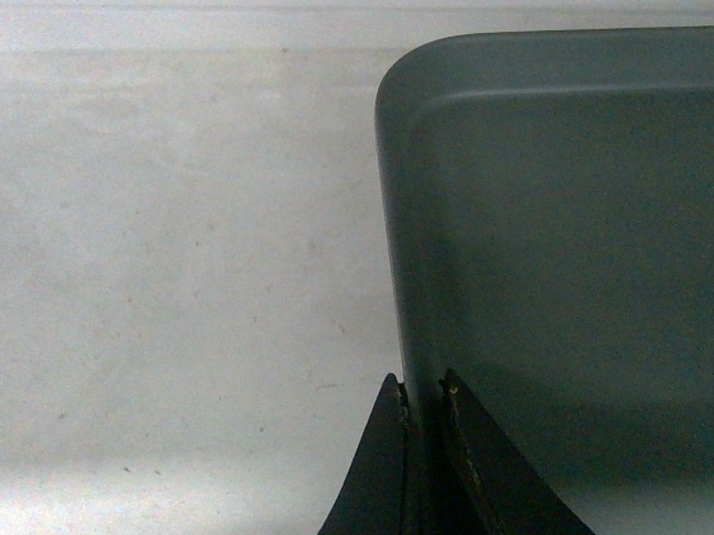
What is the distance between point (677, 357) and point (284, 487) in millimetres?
105

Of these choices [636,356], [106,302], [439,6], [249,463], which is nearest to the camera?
[636,356]

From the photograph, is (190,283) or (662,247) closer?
(662,247)

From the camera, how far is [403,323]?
117 mm

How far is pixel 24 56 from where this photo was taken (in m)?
0.271

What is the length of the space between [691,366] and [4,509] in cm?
17.8

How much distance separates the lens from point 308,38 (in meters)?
0.273

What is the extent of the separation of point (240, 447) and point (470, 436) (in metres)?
0.092

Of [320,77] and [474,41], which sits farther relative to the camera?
[320,77]

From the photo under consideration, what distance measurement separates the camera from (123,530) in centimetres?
13.7

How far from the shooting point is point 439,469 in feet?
0.289

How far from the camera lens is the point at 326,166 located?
0.736 feet

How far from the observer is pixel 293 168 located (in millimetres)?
223

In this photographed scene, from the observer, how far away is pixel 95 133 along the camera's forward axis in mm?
237

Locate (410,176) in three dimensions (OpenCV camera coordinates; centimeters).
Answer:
(1.5, -2.6, 14.3)

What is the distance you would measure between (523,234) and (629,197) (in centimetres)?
3.4

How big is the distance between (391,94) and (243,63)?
0.484 ft

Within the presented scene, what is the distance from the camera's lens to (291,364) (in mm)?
165

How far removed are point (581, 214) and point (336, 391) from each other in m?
0.088

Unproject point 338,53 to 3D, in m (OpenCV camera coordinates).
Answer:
(-0.010, -0.115, 0.275)

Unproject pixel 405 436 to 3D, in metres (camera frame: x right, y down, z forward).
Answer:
(0.007, 0.026, 0.078)

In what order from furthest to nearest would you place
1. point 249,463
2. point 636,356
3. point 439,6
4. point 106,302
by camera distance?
point 439,6, point 106,302, point 249,463, point 636,356
